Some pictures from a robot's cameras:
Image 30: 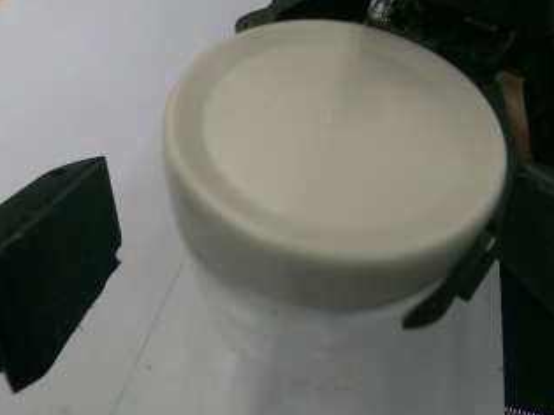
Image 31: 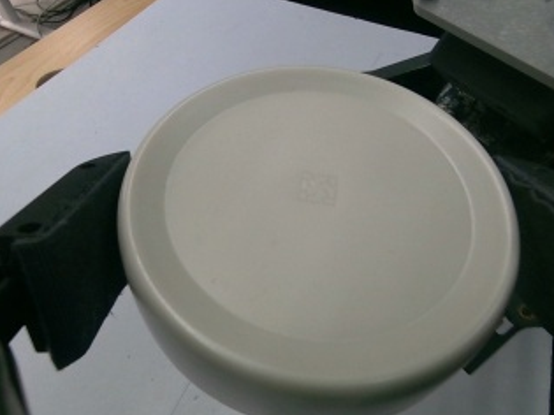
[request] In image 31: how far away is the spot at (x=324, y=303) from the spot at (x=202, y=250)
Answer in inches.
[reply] 1.0
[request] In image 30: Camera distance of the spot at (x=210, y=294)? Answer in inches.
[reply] 9.3
